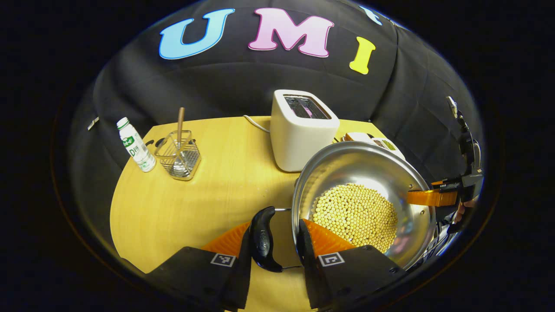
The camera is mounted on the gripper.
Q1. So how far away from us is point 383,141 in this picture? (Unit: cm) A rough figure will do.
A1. 45

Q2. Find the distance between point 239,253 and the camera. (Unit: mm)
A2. 71

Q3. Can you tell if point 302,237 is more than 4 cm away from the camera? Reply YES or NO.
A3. YES

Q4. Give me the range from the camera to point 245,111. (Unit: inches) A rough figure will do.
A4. 24

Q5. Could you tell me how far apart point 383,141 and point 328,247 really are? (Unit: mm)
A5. 581

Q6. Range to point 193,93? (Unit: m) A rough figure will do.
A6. 0.46

